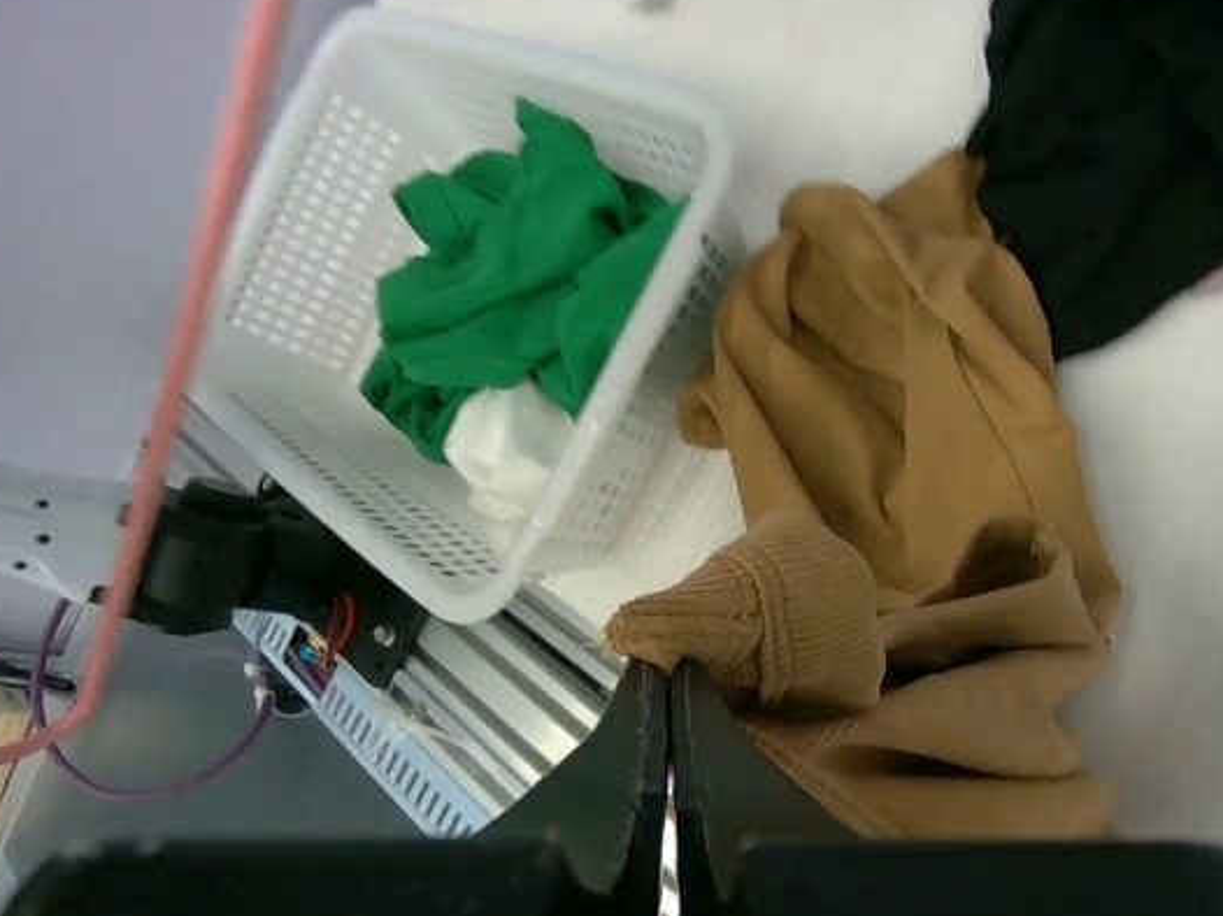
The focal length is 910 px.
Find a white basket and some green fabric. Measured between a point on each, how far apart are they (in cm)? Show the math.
White basket: pixel (401, 94), depth ≈ 58.2 cm
Green fabric: pixel (545, 245), depth ≈ 45.9 cm
Gap across the image ≈ 17.9 cm
Depth gap = 58.2 - 45.9 = 12.3 cm
Distance = sqrt(gap across the image^2 + depth gap^2) = sqrt(17.9^2 + 12.3^2) = 21.7 cm
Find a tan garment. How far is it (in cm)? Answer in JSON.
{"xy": [882, 403], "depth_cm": 42.7}
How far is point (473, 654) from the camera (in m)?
0.55
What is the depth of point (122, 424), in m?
0.79
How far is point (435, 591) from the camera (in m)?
0.43
